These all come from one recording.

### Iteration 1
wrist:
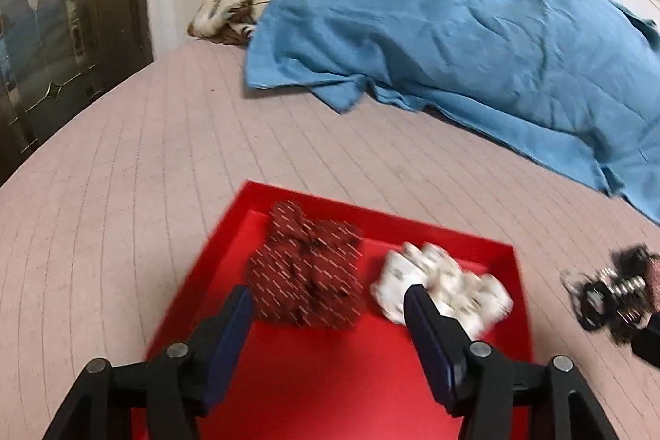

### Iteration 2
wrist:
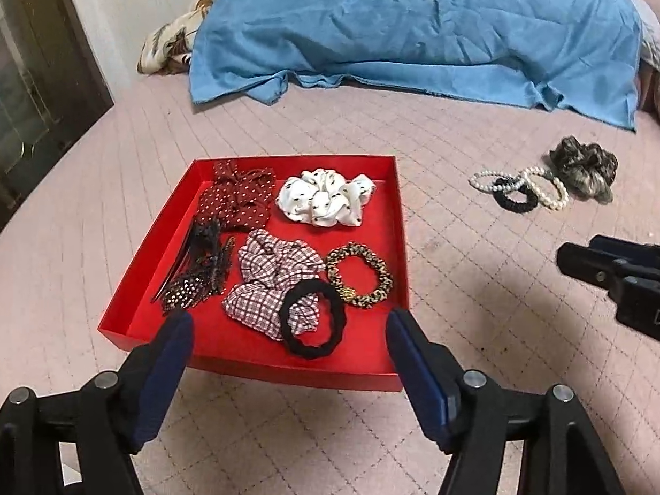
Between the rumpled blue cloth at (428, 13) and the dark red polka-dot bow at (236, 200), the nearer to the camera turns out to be the dark red polka-dot bow.
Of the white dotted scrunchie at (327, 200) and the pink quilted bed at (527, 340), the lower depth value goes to the pink quilted bed.
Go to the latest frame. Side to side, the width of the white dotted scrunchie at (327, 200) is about 8.4 cm.
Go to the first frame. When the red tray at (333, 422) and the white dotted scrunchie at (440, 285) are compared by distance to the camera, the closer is the red tray.
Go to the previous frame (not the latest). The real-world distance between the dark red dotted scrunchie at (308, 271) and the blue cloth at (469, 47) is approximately 41.8 cm.
